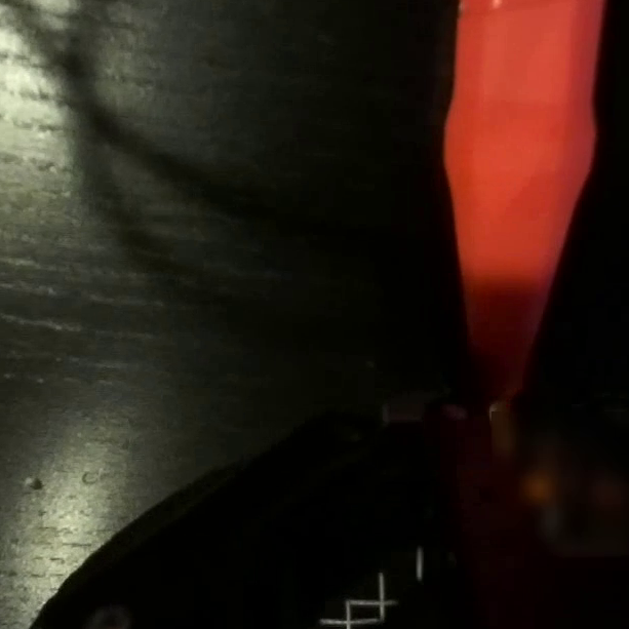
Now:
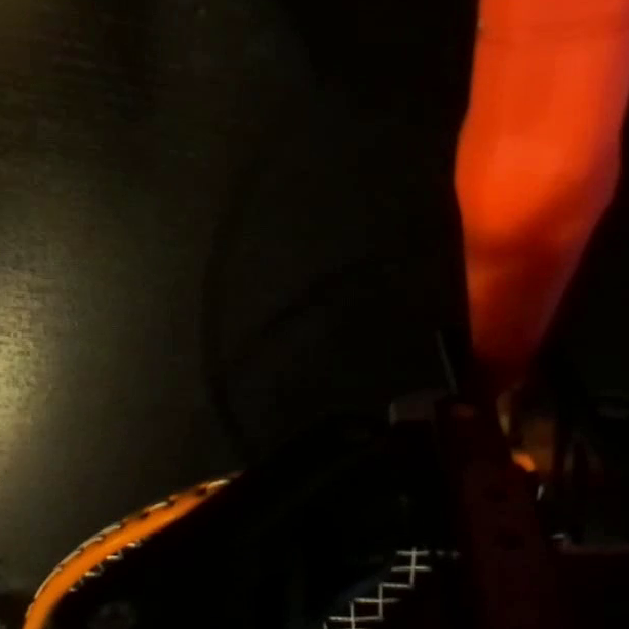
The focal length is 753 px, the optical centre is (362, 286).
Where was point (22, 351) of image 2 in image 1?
out of view
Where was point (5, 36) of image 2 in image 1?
out of view
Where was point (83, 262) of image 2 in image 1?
out of view
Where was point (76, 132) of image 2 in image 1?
out of view
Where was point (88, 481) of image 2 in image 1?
out of view
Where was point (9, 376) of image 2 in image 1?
out of view
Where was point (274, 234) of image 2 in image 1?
out of view
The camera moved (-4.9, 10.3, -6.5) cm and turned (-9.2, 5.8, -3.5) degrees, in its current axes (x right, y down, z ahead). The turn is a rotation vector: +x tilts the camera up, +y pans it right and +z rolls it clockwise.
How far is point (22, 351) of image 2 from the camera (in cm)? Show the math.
In image 1: out of view, so can't triangulate
Depth by eye ≈ 31.9 cm
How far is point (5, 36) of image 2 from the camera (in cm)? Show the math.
In image 1: out of view, so can't triangulate
Depth by eye ≈ 24.9 cm
